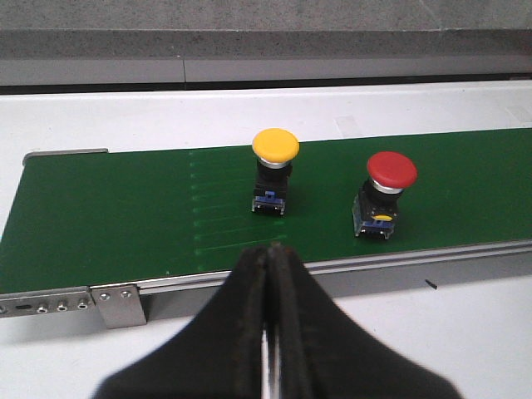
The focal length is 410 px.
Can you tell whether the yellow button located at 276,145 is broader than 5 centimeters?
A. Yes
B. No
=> B
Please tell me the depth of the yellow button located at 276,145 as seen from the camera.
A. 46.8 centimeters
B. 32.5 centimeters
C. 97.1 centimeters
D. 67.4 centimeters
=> B
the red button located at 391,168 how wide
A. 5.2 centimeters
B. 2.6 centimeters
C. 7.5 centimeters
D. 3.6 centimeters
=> D
